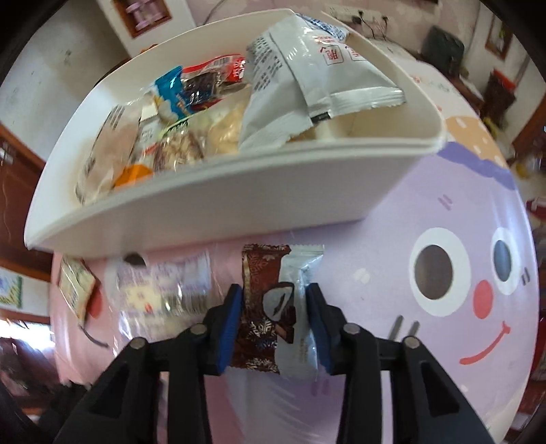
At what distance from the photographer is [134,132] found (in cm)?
14.7

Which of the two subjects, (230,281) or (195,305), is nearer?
(195,305)

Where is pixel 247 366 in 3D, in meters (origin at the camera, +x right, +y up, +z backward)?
(-0.015, -0.075, -0.102)

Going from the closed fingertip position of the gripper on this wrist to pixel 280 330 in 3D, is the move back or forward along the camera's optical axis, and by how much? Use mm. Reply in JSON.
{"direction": "back", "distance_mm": 26}

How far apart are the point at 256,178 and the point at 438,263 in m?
0.142

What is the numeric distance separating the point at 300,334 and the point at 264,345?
0.068 feet

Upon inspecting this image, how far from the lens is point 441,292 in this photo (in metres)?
0.111

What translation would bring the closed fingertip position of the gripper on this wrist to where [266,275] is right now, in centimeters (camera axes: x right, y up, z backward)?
(-0.5, 1.4, 1.3)

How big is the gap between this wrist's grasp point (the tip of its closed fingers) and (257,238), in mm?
38

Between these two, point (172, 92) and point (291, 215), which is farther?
point (172, 92)

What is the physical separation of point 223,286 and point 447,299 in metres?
0.165

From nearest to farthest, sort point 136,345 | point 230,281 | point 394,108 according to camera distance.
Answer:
1. point 136,345
2. point 394,108
3. point 230,281

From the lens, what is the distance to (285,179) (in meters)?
0.069

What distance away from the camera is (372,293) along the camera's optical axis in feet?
0.396

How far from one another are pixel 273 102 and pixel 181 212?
7.2cm

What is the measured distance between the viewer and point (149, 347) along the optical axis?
0.066 metres

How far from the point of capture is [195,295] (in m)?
0.105

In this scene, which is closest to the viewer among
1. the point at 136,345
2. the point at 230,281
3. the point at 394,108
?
the point at 136,345

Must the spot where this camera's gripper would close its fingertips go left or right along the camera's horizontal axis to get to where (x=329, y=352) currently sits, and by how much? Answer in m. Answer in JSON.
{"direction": "right", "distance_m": 0.020}

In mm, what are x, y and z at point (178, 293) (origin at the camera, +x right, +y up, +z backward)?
(-52, -32, -103)

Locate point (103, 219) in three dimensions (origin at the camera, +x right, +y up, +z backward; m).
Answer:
(-0.080, 0.008, -0.074)

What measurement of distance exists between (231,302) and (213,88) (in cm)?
20.5

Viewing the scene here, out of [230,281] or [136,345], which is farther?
[230,281]

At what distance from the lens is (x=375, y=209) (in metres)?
0.137

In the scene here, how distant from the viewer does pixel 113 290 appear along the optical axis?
148 mm

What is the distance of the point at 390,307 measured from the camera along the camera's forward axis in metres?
0.116

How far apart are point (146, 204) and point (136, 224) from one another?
2.6cm
